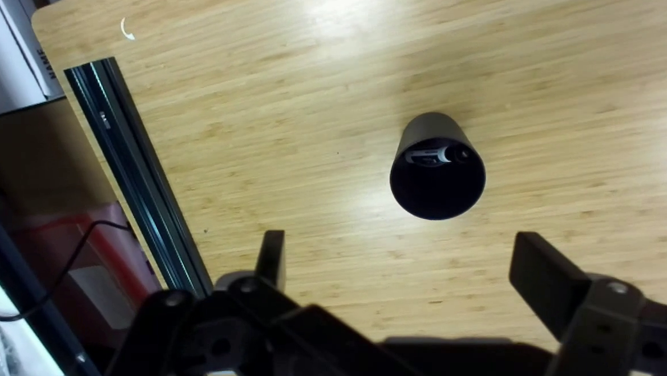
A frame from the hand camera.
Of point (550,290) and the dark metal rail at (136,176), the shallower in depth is point (550,290).
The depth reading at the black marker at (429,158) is eighteen inches.
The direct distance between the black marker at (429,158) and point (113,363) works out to sixteen inches.
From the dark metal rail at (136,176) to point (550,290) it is twenty-two inches.
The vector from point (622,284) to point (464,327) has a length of twenty-two inches.
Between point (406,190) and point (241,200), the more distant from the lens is point (241,200).
